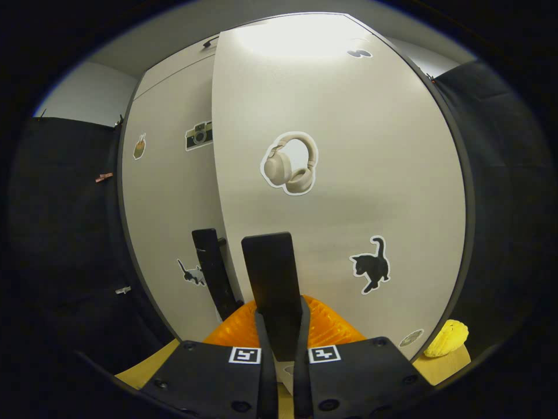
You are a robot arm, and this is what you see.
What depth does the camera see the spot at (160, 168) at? 9.1 in
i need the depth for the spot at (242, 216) 5.6 in
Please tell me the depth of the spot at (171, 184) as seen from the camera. 9.1 in
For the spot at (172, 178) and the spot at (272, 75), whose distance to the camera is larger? the spot at (172, 178)
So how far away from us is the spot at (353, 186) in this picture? 5.1 in
